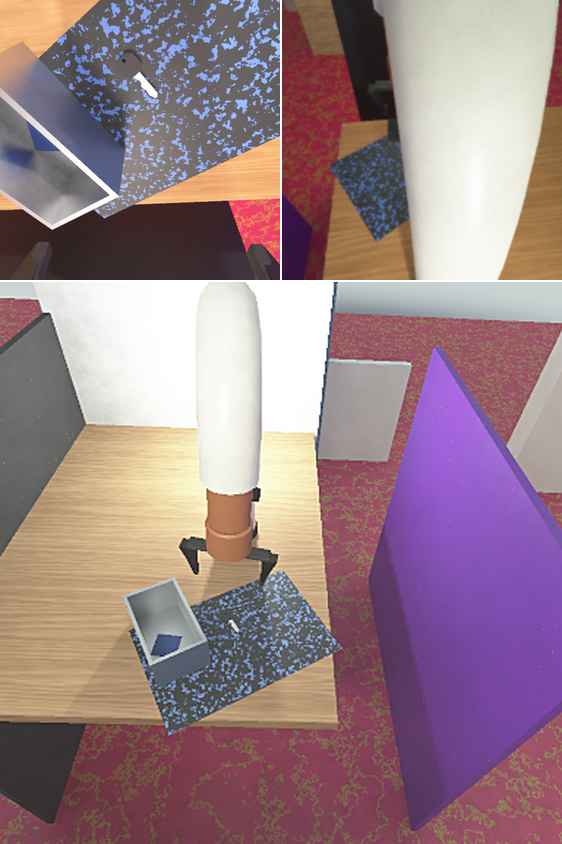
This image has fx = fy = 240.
I'd like the distance from the camera to the bin @ (10, 145). Answer in mm. Format: JSON
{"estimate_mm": 275}
Is the spot at pixel (64, 119) nearer to the point the photo was taken from than the spot at pixel (220, 153)? Format: JSON
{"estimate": true}
Judging from the image, how far is the key @ (134, 71) from the bin @ (10, 145), in mm? Format: JSON
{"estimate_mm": 168}
Please report the distance between the lens and the key @ (134, 71). Answer in mm. Format: JSON
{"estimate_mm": 242}
Work out how far the spot at pixel (193, 229) is from the camera's viewpoint. Answer in mm. Format: JSON
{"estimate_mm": 671}
